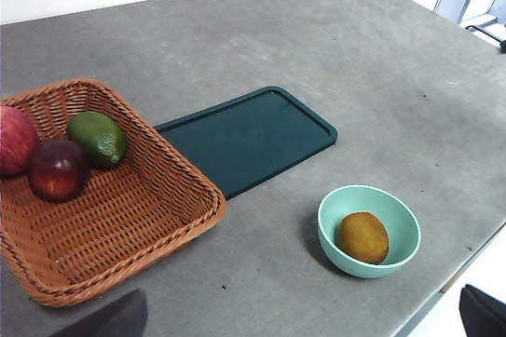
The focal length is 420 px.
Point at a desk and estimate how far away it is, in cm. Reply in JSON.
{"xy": [307, 281], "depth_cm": 47.5}
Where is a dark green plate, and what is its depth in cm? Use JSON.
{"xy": [244, 138], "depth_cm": 61.8}
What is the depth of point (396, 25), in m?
0.99
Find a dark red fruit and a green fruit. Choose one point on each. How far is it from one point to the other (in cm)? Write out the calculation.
Dark red fruit: at (59, 168), depth ≈ 44.2 cm
Green fruit: at (98, 138), depth ≈ 48.3 cm
Difference in the image plane ≈ 4.3 cm
Depth difference = 48.3 - 44.2 = 4.1 cm
Distance = √(difference in the image plane² + depth difference²) = √(4.3² + 4.1²) = 5.9 cm
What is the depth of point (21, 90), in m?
0.60
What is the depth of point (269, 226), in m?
0.52
